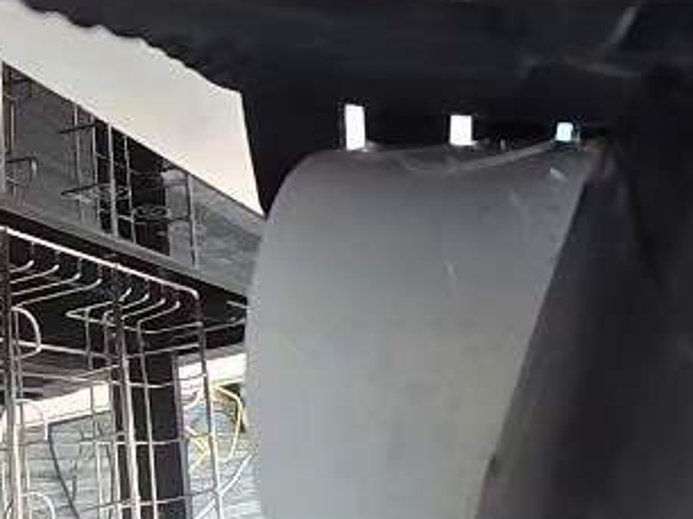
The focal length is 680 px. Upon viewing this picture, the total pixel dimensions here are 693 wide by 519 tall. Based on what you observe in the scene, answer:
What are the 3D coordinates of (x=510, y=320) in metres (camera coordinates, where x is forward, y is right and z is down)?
(0.079, 0.019, 0.007)

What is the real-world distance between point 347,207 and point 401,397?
0.083 feet

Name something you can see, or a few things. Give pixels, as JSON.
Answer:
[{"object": "mug", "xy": [370, 361]}]

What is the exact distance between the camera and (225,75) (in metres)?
0.08

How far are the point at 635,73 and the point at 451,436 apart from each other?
0.05 metres

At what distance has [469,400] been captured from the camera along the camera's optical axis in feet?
0.27

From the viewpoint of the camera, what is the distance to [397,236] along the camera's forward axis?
0.09 m

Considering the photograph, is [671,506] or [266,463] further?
[266,463]

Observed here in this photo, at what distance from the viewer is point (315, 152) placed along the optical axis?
0.10m

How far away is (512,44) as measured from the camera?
5.9cm

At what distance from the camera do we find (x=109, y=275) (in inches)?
21.89

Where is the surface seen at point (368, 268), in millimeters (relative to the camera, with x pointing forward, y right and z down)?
(88, 3, 1)

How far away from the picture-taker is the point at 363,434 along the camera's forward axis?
3.39 inches

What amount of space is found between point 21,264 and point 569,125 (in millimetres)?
473

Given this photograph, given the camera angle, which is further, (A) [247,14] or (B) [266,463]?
(B) [266,463]

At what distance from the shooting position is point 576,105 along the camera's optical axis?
2.80 inches

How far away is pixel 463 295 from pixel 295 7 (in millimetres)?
38

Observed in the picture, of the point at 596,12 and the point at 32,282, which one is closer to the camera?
the point at 596,12
